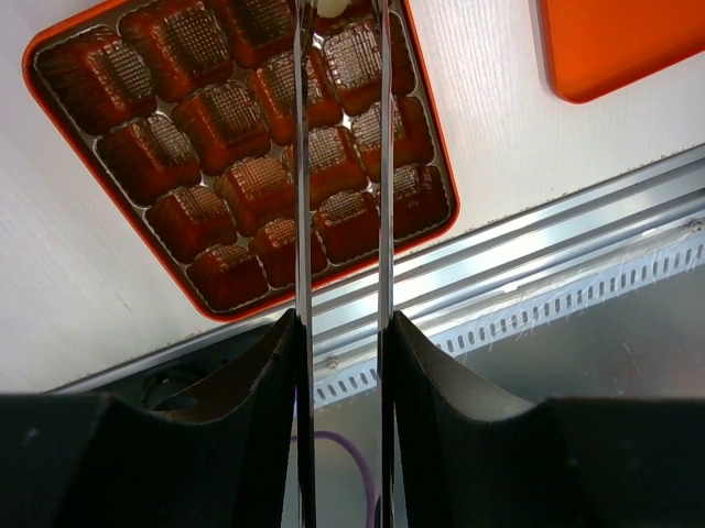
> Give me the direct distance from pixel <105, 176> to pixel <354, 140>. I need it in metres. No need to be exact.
Close to 0.14 metres.
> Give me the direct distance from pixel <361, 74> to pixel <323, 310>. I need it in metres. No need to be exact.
Close to 0.19 metres.
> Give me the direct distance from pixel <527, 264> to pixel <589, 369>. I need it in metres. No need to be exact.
Close to 0.18 metres.
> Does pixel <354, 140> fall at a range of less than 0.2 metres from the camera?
No
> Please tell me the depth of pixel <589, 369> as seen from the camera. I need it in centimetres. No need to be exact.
Depth: 47 centimetres.
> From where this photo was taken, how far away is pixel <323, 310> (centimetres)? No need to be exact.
Roughly 37 centimetres.
